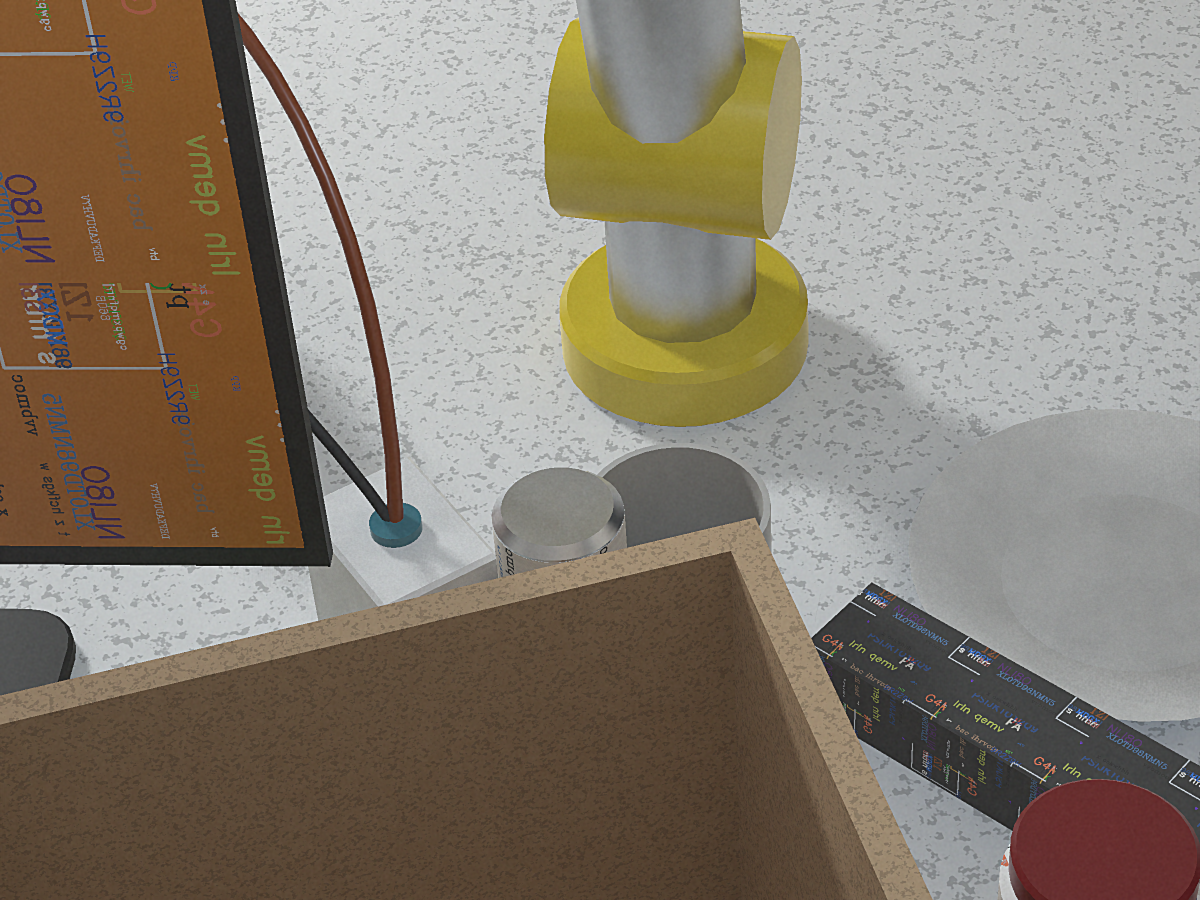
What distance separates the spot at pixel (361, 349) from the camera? 1320 millimetres
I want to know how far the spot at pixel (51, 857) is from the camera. 900 millimetres
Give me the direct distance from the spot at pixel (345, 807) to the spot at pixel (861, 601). 287 millimetres
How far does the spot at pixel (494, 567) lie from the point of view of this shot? 1072 millimetres
